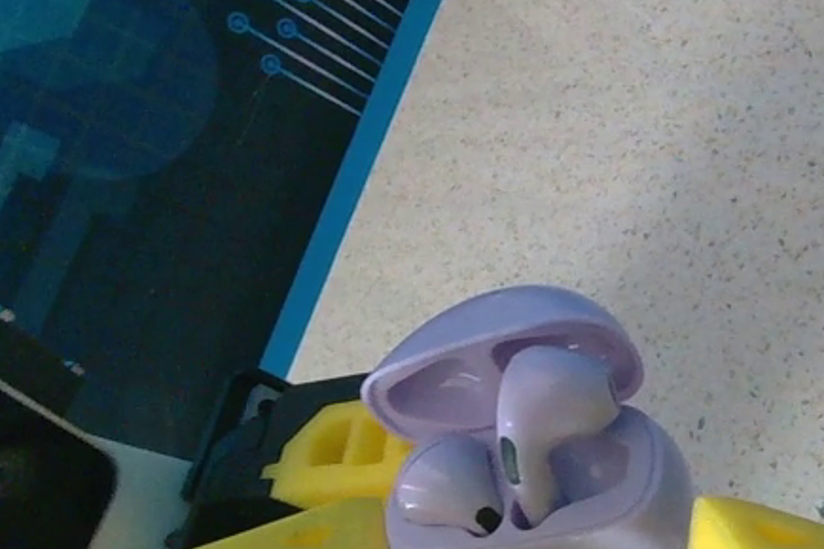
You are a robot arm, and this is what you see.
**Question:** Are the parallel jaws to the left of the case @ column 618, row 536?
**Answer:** Yes

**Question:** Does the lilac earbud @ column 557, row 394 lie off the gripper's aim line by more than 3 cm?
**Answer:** No

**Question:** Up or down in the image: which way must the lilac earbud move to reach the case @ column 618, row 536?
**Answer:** down

